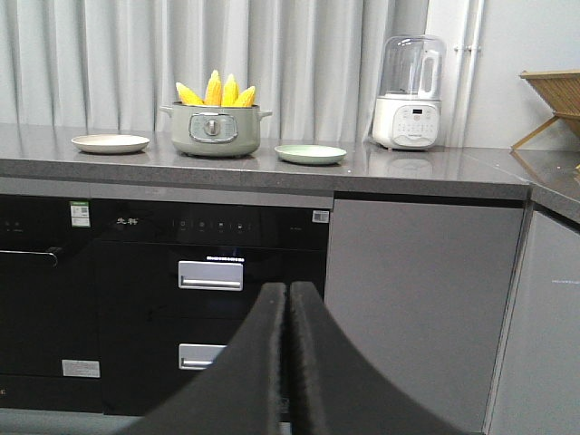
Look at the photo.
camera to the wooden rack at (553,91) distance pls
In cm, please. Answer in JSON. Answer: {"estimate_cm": 146.1}
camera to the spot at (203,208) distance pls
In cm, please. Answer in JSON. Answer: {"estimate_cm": 110.9}
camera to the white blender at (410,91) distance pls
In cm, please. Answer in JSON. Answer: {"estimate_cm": 150.5}
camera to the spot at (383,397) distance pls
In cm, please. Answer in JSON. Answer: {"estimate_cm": 6.8}
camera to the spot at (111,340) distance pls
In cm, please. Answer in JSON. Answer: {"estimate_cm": 120.5}
